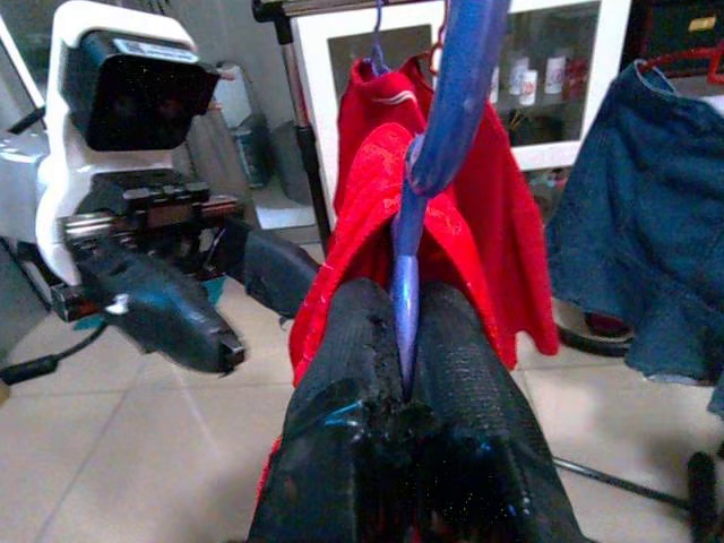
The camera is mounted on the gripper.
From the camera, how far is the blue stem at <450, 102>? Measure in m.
0.059 m
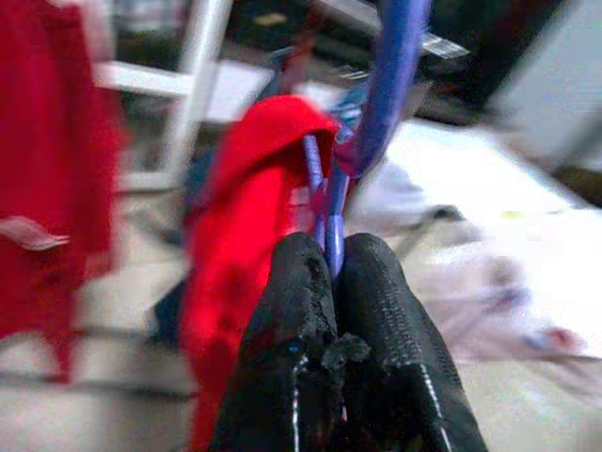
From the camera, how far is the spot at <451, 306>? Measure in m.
0.598 m
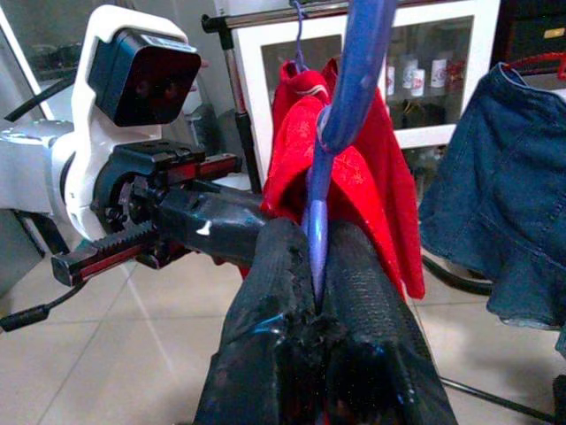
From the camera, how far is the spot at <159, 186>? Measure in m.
0.161 m
